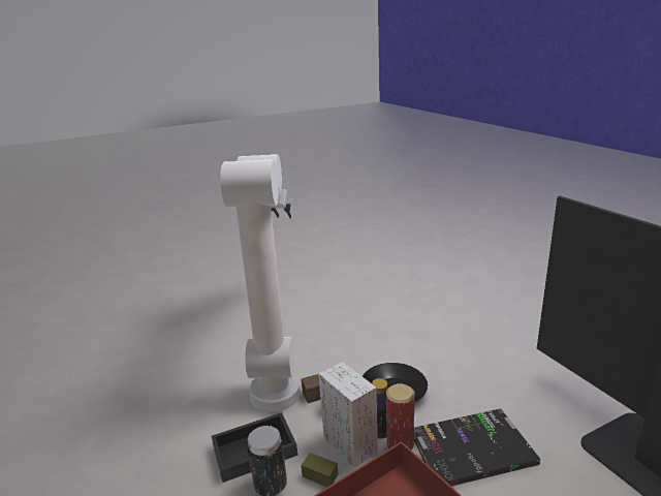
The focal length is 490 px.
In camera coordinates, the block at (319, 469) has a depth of 89.3 cm.
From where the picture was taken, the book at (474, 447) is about 93.7 cm away.
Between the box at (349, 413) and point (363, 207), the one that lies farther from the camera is point (363, 207).
